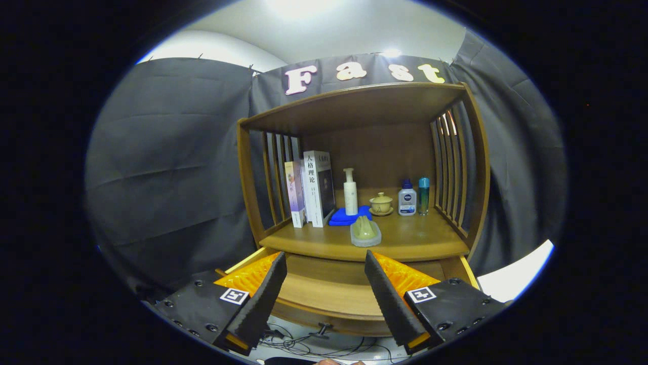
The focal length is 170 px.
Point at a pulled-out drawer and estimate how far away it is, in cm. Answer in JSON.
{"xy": [324, 294], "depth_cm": 30.8}
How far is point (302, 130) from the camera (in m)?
0.549
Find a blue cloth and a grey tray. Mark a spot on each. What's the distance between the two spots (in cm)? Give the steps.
Blue cloth: at (345, 218), depth ≈ 50.4 cm
Grey tray: at (365, 233), depth ≈ 35.3 cm
Offset across the image ≈ 3.4 cm
Depth offset = 50.4 − 35.3 = 15.1 cm
Distance = √(offset across the image² + depth offset²) = √(3.4² + 15.1²) = 15.5 cm
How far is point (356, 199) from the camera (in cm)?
54.9
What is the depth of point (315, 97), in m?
0.292
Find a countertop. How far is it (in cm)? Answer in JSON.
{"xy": [420, 243], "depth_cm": 31.9}
